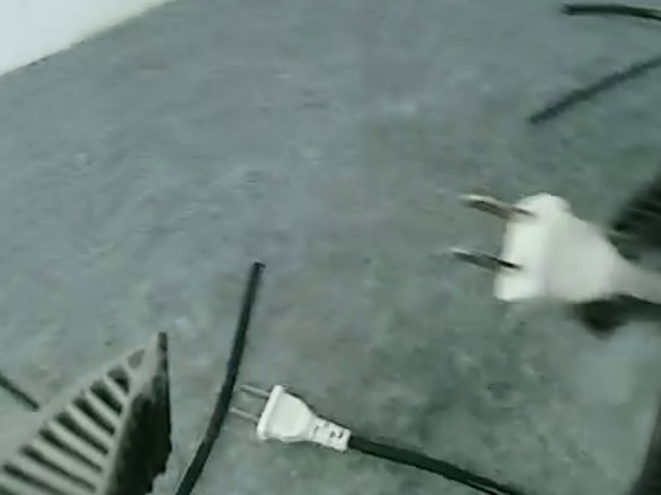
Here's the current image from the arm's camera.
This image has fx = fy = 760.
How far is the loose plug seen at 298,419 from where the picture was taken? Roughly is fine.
It's 34 centimeters away.
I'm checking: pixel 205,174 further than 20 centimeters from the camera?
Yes
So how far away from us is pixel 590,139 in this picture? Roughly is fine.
About 41 centimeters from the camera.
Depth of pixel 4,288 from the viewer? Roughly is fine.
I'd say 39 centimeters.
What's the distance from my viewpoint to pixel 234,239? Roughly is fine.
That's 40 centimeters.
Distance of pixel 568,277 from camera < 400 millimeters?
Yes
